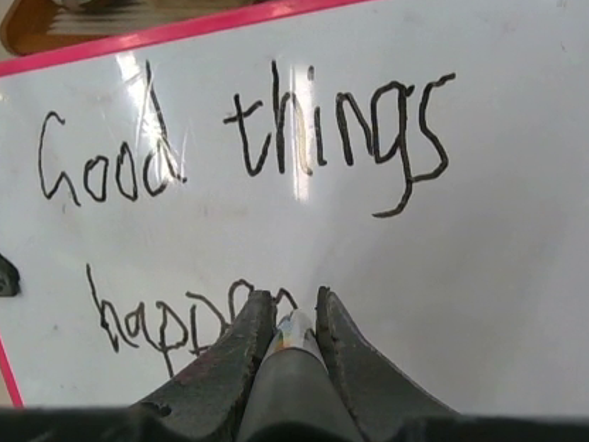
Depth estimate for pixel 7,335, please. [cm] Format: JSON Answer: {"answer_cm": 28.7}
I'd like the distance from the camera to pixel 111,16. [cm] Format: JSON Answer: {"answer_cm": 55.0}
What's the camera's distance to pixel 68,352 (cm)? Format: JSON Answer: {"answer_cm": 27.4}
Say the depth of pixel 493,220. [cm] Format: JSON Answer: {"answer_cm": 18.3}
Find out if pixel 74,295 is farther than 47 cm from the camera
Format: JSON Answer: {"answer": false}
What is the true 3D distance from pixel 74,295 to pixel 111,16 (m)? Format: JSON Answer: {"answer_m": 0.381}
